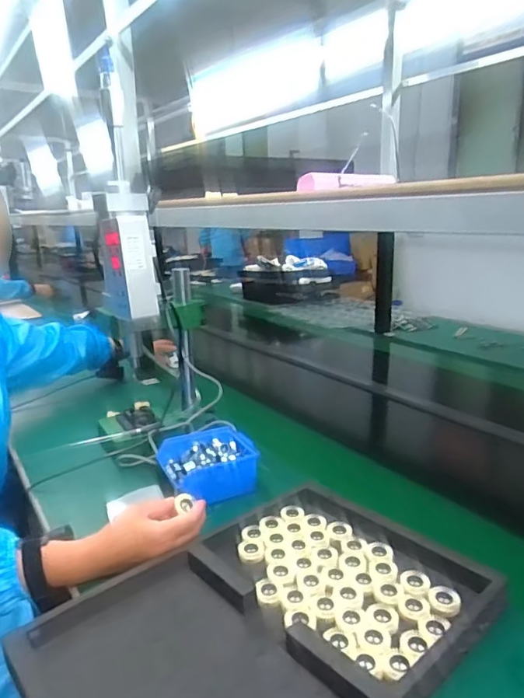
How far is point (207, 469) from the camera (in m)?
0.772
